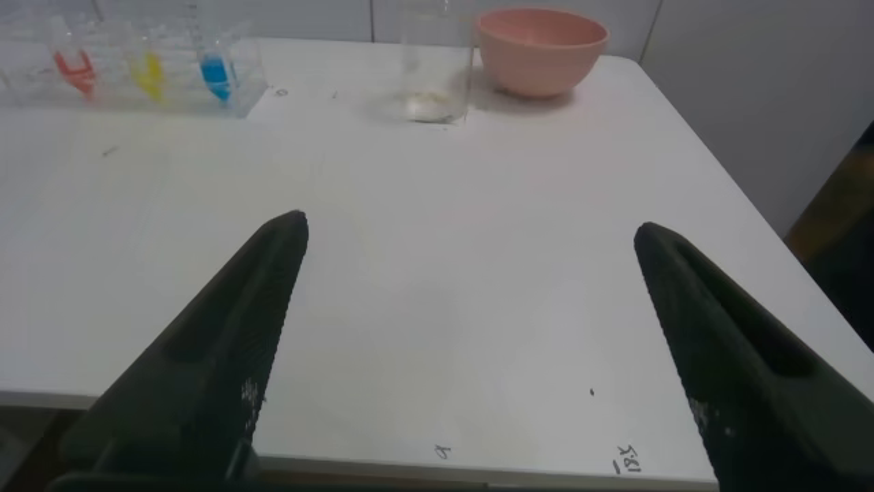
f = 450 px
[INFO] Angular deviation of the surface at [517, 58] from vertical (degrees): 21
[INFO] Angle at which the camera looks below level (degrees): 42
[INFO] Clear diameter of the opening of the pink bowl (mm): 141
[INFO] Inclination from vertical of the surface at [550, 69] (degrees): 21
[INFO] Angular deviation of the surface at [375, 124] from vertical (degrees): 90
